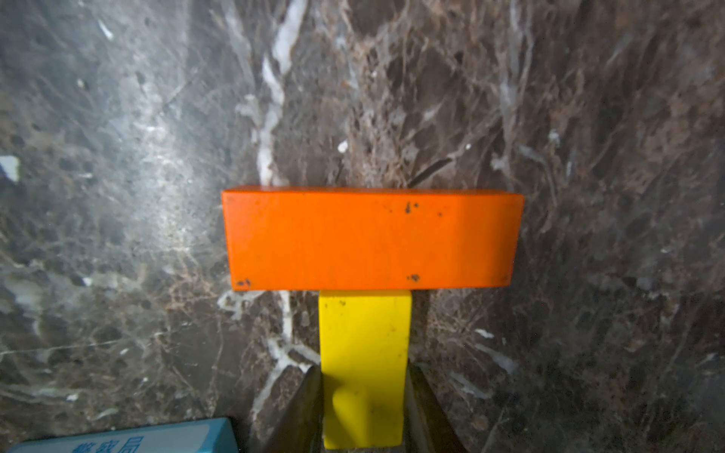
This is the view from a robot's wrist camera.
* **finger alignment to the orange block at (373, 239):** 0.4 cm to the right / 5.2 cm up
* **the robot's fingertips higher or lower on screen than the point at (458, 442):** higher
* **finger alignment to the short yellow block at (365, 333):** 0.1 cm to the right / 2.4 cm up
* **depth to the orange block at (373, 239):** 7.6 cm
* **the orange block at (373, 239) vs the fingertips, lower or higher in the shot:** higher
